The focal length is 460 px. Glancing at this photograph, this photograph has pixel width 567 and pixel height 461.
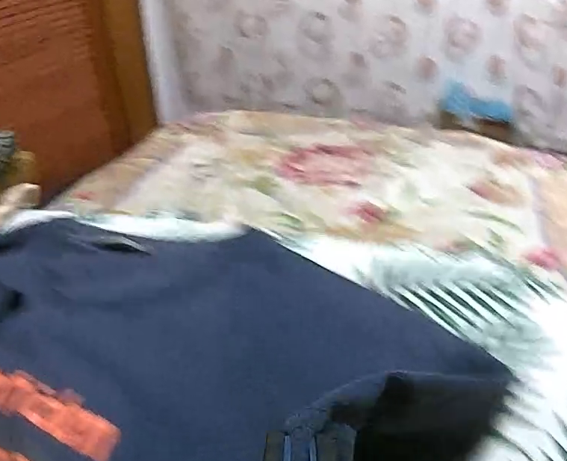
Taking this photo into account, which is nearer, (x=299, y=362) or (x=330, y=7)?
(x=299, y=362)

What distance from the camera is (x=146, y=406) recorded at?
9.23 inches

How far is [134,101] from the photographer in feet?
5.50

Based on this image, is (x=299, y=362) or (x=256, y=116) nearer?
(x=299, y=362)

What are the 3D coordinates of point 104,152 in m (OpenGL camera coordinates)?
(-0.560, 0.268, -1.399)

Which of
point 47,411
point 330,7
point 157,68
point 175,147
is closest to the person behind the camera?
point 47,411

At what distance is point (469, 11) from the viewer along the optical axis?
5.578 ft

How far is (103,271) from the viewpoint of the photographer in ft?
1.17

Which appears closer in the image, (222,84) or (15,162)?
(15,162)

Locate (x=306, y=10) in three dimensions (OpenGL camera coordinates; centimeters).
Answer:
(9.4, 100.8, -194.8)

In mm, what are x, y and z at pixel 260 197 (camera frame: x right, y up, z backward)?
(-49, 70, -993)

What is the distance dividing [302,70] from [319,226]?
143.8 cm

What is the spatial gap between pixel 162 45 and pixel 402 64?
1191mm

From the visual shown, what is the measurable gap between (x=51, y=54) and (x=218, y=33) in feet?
3.86

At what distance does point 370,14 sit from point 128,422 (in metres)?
2.00

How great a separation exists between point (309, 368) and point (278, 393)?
0.02 metres

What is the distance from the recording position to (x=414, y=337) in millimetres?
255

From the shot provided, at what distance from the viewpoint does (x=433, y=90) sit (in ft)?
6.27

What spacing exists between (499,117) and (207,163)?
1170mm

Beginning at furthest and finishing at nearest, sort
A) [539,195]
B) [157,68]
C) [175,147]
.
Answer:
[157,68] → [175,147] → [539,195]

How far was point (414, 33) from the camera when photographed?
1834 millimetres

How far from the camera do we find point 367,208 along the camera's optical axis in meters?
0.92

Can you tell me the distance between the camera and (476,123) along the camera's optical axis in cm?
167.4
